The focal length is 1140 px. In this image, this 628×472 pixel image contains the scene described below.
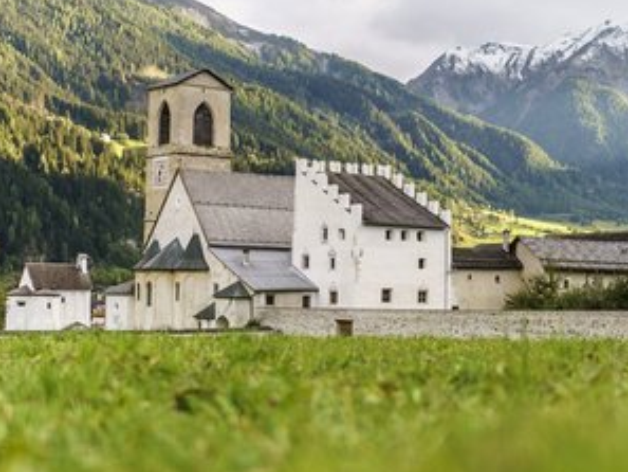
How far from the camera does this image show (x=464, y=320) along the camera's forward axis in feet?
165

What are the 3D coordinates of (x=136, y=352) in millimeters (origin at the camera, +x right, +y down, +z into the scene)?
(-1310, 863, 8648)

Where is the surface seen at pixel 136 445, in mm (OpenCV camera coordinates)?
(-583, 692, 3855)

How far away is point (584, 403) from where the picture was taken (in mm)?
3854

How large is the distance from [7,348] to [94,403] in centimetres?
595

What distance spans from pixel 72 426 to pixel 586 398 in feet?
6.36

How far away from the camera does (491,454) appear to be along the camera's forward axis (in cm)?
237

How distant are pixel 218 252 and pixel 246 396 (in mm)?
75500

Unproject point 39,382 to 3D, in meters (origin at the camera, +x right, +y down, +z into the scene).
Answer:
(-1.47, 0.79, 6.33)

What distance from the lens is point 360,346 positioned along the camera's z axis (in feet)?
38.3

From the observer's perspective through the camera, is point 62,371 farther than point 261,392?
Yes

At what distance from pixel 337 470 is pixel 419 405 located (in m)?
2.13

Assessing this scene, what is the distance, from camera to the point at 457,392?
17.7 ft

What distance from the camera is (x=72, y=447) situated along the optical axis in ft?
12.5

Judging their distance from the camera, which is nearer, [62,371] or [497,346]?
[62,371]

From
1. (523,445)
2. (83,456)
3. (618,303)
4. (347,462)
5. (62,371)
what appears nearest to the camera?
(523,445)

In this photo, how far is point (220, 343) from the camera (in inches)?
434

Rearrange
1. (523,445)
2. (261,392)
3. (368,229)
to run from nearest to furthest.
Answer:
(523,445), (261,392), (368,229)

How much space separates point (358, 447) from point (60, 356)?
5.71 metres

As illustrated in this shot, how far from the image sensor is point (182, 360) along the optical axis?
8092 millimetres

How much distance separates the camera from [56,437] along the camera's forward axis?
164 inches

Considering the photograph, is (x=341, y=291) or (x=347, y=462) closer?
(x=347, y=462)

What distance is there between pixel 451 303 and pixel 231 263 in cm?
1540
